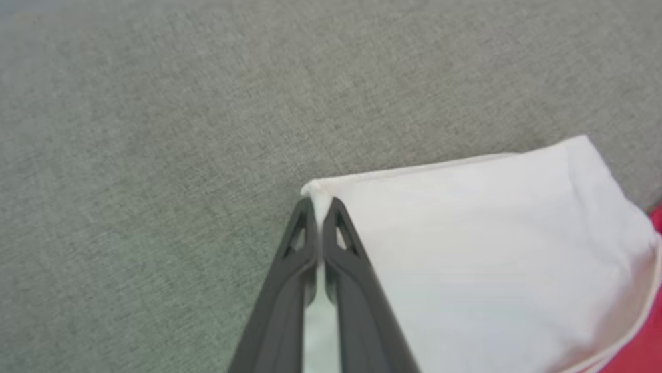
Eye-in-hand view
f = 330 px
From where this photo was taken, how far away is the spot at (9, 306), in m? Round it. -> 0.10 m
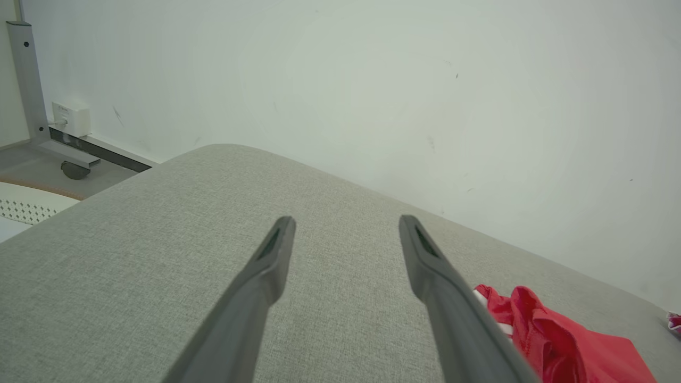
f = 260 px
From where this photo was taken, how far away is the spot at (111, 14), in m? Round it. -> 0.59 m
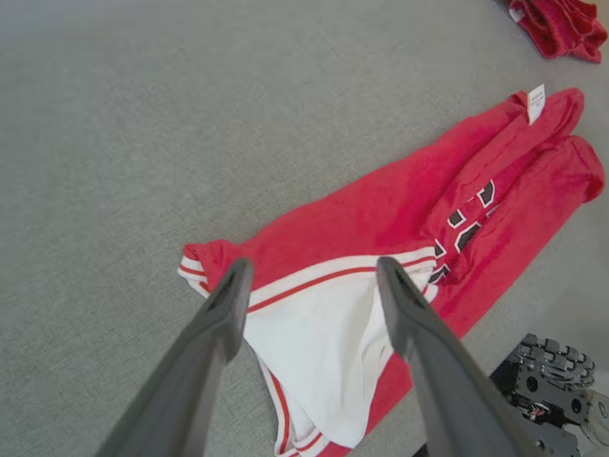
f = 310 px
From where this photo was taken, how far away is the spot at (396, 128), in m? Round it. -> 0.27 m
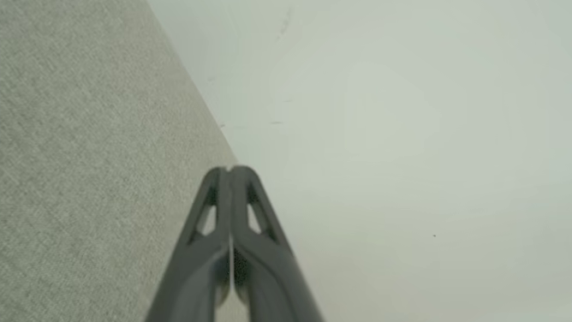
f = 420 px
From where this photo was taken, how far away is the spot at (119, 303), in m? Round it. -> 0.18 m
